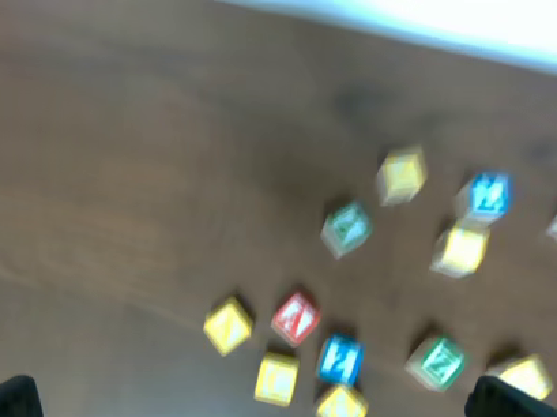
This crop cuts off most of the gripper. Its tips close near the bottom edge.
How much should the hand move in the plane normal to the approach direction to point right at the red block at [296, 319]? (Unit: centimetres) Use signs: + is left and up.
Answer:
[-3.9, -14.6]
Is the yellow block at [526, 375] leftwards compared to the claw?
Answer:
No.
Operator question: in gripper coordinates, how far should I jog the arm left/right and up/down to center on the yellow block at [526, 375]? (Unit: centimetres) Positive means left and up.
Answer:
[-22.5, -17.9]
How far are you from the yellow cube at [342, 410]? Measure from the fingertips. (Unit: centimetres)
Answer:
28.6
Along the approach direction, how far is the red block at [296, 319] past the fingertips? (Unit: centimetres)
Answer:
23.5
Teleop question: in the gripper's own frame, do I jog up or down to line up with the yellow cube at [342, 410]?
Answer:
down
